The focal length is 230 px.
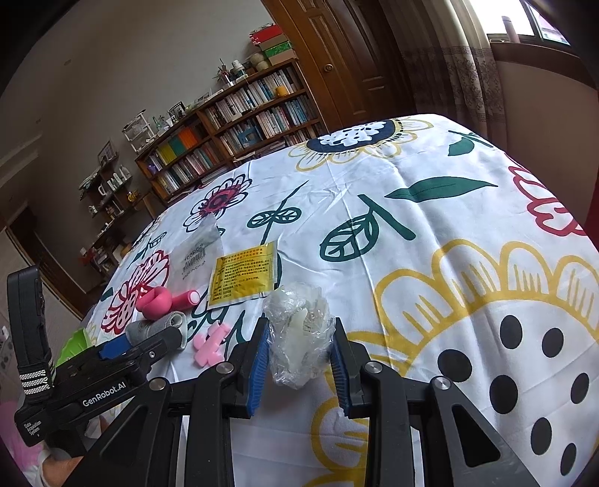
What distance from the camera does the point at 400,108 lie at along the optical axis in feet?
4.66

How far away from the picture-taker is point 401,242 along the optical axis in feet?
0.51

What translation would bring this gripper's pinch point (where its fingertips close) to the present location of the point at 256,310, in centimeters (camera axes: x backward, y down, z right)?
(-4.1, -0.2, -3.5)

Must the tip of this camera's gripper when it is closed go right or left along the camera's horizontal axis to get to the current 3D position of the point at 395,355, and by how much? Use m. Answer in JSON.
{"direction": "right", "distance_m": 0.049}

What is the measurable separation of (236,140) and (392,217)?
5.861 ft

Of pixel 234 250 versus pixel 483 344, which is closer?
pixel 483 344

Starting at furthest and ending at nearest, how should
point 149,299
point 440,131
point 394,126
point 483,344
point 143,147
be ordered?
1. point 143,147
2. point 394,126
3. point 440,131
4. point 149,299
5. point 483,344

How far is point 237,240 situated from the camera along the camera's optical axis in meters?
0.25

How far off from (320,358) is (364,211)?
0.14m

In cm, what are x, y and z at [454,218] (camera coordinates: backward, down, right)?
(-14.6, -3.5, 11.8)

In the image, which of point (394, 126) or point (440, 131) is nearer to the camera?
point (440, 131)

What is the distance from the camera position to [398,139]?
0.27 m

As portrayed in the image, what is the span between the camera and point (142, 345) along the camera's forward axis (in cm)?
13.0

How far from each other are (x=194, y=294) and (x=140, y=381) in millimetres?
105

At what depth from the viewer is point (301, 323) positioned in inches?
4.01

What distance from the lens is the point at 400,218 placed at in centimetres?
17.0

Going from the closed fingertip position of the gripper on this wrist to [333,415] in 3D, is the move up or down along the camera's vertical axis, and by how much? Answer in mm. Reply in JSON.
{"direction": "down", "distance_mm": 42}

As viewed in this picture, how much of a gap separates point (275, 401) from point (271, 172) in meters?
0.33

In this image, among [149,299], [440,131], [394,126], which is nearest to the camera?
[149,299]

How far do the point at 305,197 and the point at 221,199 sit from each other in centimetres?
18.6

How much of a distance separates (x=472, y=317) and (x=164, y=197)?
2.32 metres

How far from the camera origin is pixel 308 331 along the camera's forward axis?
0.10 m

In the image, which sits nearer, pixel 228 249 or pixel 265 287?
pixel 265 287

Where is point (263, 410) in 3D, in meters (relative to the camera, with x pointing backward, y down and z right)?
(-0.115, 0.086, -0.022)

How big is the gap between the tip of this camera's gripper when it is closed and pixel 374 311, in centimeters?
4.4

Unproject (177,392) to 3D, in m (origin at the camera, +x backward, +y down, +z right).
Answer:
(-0.063, 0.045, -0.043)

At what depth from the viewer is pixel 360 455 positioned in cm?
8.0
